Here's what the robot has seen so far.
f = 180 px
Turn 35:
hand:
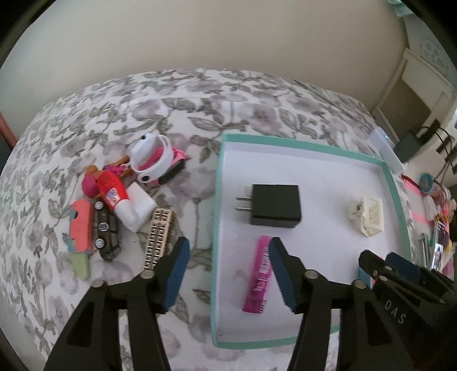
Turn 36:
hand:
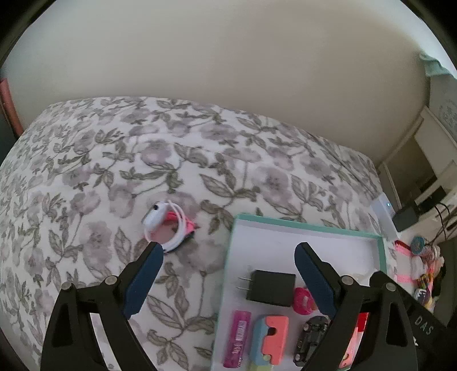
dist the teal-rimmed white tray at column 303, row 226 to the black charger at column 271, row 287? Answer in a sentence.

The distance separating the teal-rimmed white tray at column 303, row 226 and the black charger at column 271, row 287 is roughly 0.10 meters.

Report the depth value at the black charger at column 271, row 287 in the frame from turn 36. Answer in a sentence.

The z-distance from the camera to the black charger at column 271, row 287 in the frame from turn 36 is 0.17 meters.

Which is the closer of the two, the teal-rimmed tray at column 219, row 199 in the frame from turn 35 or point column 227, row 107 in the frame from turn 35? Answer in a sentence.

Of the teal-rimmed tray at column 219, row 199 in the frame from turn 35 and point column 227, row 107 in the frame from turn 35, nearest the camera position is the teal-rimmed tray at column 219, row 199 in the frame from turn 35.

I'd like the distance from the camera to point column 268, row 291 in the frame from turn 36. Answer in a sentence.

Along the camera's viewing axis, point column 268, row 291 in the frame from turn 36 is 0.17 meters out.

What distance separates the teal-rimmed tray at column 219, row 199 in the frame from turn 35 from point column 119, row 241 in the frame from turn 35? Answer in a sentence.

Point column 119, row 241 in the frame from turn 35 lies at a distance from the teal-rimmed tray at column 219, row 199 in the frame from turn 35 of about 0.12 meters.

